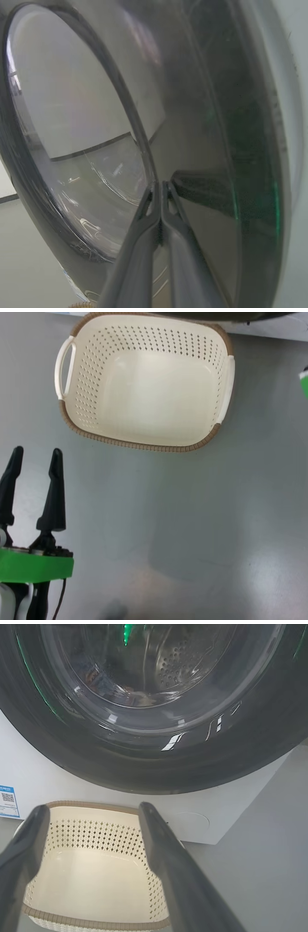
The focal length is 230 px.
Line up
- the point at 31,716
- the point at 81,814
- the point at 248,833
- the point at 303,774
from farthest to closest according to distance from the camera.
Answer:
the point at 303,774 → the point at 248,833 → the point at 81,814 → the point at 31,716

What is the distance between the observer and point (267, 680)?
315 millimetres

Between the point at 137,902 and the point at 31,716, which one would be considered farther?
the point at 137,902

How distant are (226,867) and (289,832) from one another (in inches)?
11.13

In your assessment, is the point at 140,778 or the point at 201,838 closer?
the point at 140,778

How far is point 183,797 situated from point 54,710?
0.304 m

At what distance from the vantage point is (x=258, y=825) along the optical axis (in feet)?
2.454

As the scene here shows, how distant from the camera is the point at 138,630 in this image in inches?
12.05

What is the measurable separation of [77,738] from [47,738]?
4.8 centimetres

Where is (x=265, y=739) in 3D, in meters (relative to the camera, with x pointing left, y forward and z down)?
(-0.153, 0.353, -0.054)

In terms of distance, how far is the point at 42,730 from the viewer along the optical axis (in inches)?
12.10

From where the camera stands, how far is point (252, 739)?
0.354 meters

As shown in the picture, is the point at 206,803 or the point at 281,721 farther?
the point at 206,803

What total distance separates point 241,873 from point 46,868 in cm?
44.9

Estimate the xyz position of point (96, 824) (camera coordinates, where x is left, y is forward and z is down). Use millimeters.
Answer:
(122, 471, 101)

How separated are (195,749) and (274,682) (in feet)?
0.418

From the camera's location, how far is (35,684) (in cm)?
27.5

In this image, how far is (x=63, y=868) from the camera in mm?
460

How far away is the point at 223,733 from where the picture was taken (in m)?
0.354

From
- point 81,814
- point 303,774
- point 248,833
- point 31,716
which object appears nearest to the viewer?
point 31,716

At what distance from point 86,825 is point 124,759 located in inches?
7.77

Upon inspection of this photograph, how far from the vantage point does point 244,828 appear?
2.354 feet

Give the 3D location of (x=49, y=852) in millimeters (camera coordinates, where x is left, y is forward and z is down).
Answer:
(226, 461, 169)
